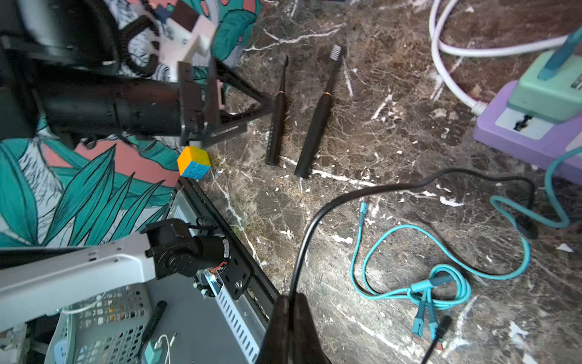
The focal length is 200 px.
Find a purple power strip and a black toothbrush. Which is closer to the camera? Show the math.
Purple power strip: at (506, 138), depth ~ 18.9 cm
Black toothbrush: at (324, 105), depth ~ 33.0 cm
Comparison: 18.9 < 33.0
Closer to the camera: purple power strip
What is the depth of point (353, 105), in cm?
32.1
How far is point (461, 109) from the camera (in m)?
0.237
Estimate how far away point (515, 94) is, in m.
0.169
